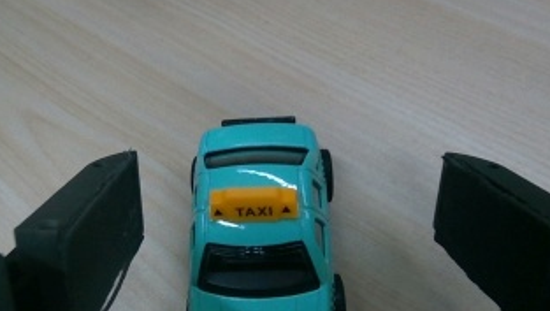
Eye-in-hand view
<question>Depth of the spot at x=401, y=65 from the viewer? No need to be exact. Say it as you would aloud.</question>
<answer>fourteen centimetres</answer>
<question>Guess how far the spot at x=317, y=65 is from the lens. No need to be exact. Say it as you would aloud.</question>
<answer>fourteen centimetres</answer>
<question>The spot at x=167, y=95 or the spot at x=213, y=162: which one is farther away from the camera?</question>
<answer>the spot at x=167, y=95</answer>
